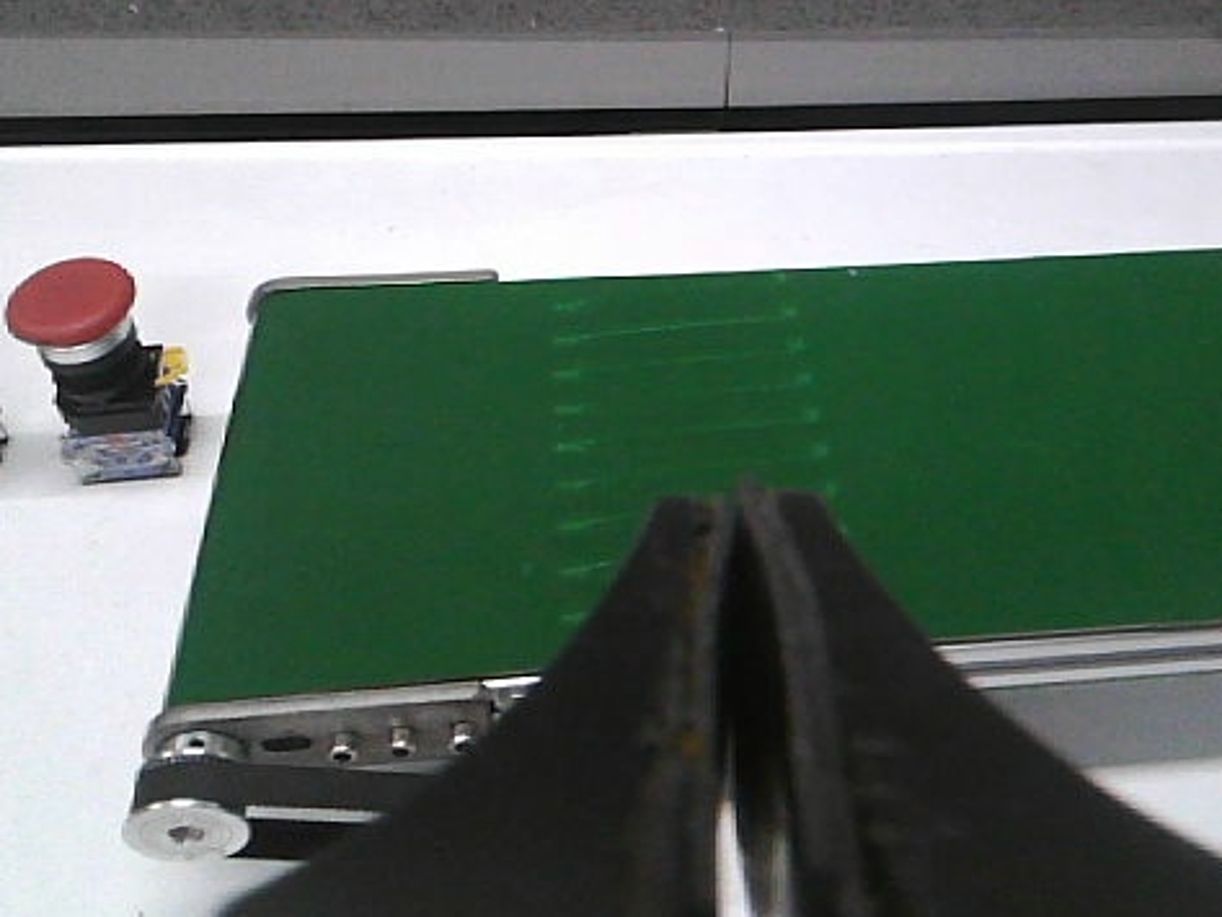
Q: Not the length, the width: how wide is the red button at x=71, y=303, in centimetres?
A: 3.8 cm
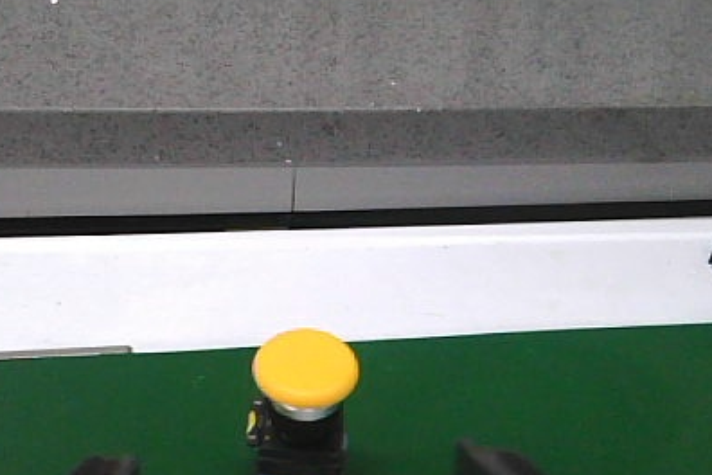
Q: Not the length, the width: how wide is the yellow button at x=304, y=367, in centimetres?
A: 4.0 cm
